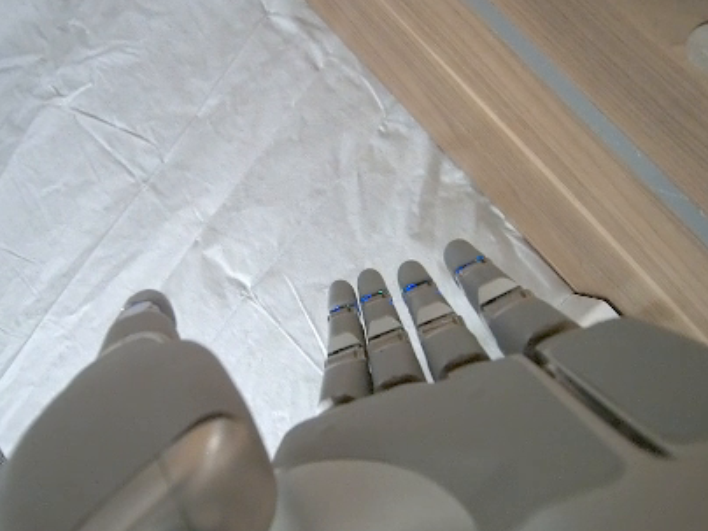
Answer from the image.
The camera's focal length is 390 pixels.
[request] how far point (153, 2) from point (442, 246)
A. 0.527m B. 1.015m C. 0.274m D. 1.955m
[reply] A. 0.527m
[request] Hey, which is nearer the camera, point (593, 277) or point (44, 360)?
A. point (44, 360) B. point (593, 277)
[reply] B. point (593, 277)
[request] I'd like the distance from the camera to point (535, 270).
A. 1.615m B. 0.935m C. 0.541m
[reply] C. 0.541m
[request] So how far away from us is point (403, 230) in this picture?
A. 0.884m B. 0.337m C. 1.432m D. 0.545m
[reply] D. 0.545m
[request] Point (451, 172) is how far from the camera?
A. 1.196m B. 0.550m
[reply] B. 0.550m
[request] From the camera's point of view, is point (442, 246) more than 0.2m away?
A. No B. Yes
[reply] B. Yes
